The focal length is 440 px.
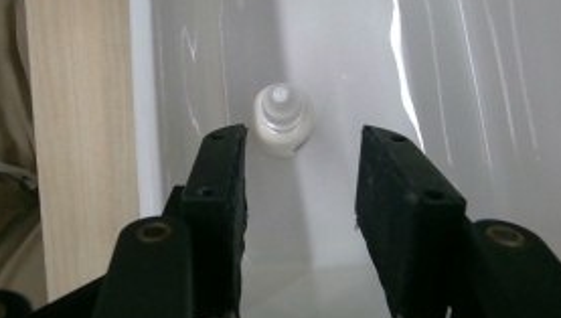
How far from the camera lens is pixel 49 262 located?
0.253 m

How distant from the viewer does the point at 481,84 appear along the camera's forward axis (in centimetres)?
26.4

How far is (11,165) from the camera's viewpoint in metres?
0.369

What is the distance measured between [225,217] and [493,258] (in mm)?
41

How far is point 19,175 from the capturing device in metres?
0.373

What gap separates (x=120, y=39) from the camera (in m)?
0.268

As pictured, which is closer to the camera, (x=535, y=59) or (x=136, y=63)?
(x=136, y=63)

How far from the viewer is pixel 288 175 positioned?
259mm

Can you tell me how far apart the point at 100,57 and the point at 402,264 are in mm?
245

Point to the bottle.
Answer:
[282, 120]

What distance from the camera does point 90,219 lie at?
0.840 feet

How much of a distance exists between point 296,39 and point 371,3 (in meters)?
0.052

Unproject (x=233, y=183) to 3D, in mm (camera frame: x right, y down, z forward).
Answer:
(-9, 4, 82)

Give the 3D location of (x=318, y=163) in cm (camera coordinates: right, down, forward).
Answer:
(2.2, 0.2, 26.0)

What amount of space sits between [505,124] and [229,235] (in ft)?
0.754

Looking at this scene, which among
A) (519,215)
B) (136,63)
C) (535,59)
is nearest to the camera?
(136,63)

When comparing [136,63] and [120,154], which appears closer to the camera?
[136,63]

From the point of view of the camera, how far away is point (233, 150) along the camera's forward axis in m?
0.092
